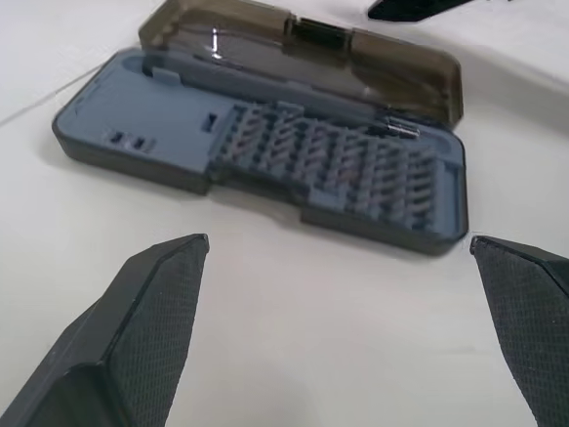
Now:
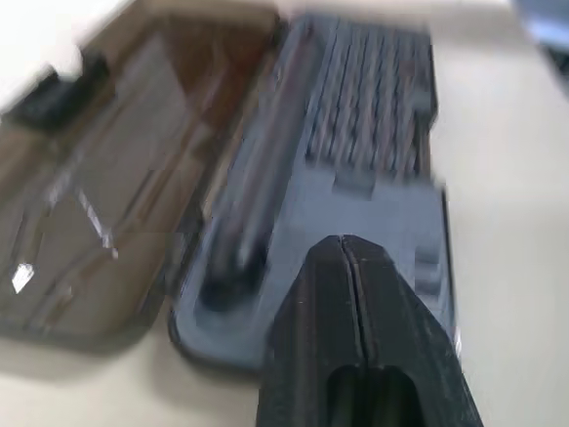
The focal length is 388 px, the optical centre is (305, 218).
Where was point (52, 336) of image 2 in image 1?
[342, 226]
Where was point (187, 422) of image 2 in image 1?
[408, 299]
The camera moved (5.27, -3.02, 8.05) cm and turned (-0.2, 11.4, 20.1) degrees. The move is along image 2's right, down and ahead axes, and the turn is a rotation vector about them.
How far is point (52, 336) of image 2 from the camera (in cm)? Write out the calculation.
In image 1: (342, 226)
Lens distortion: small
Without the rotation = (342, 226) rotated by (0.2, -11.4, -20.1) degrees = (266, 225)
Shift in x = 266 − 52 = 214 px
Pixels from centre = 266 − 305 = -39 px
Depth = (focal length × move right − pixels from centre × move ahead) ÷ shift = (388 × 5.27 − (-39) × 8.05) ÷ 214 = (2044.76 − (-313.95)) ÷ 214 = 2358.71 ÷ 214 = 11.0 cm
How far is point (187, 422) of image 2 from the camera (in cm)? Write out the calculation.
In image 1: (408, 299)
Lens distortion: small
Without the rotation = (408, 299) rotated by (0.2, -11.4, -20.1) degrees = (350, 269)
Shift in x = 350 − 187 = 163 px
Pixels from centre = 350 − 305 = 45 px
Depth = (focal length × move right − pixels from centre × move ahead) ÷ shift = (388 × 5.27 − 45 × 8.05) ÷ 163 = (2044.76 − 362.25) ÷ 163 = 1682.51 ÷ 163 = 10.3 cm
